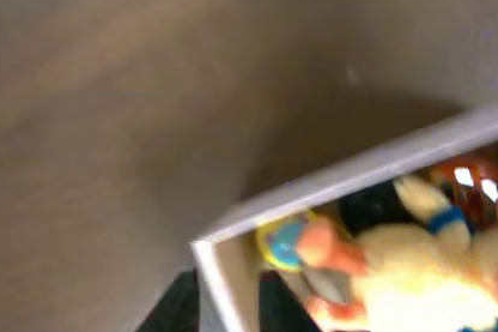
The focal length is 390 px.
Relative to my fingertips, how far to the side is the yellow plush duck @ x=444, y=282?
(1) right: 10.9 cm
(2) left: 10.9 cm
(1)

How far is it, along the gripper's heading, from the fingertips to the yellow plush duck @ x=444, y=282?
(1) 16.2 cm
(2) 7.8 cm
(2)

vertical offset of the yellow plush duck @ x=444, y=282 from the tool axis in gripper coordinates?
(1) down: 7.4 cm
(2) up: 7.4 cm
(1)

